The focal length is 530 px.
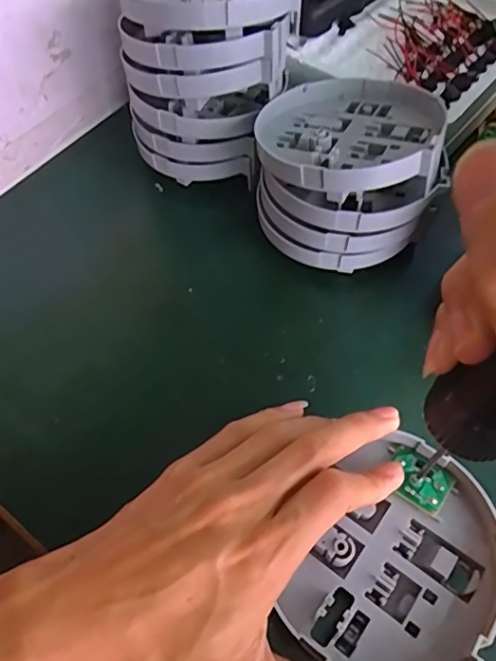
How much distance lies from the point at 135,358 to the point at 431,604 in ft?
1.141

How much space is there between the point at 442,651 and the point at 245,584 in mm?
88

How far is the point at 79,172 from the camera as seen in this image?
1.313 feet

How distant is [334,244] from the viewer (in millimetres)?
308

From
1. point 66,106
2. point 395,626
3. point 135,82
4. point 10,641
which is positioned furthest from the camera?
point 66,106

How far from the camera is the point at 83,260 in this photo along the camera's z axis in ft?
1.416

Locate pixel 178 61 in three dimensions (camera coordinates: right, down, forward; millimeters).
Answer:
(-39, -152, 302)

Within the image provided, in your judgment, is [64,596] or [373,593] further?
[373,593]

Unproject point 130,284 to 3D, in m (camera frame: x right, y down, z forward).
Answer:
(-0.104, -0.040, 0.466)

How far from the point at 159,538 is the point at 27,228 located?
0.890ft

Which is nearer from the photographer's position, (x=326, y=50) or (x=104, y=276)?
(x=326, y=50)

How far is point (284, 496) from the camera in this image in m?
0.223

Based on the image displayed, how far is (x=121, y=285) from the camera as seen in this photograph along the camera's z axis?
465 mm

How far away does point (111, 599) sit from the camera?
20.4 centimetres

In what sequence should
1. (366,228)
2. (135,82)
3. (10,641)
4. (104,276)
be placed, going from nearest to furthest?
(10,641), (366,228), (135,82), (104,276)

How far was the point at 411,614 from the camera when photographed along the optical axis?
22.7 centimetres

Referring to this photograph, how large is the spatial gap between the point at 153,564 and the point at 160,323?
1.011 ft

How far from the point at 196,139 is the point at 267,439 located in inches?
7.88

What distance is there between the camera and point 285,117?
13.11 inches

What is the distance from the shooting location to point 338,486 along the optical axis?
0.222 m

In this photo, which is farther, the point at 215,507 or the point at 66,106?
the point at 66,106

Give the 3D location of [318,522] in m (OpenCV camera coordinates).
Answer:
(0.028, 0.078, 0.217)

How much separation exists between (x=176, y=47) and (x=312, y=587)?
0.942ft
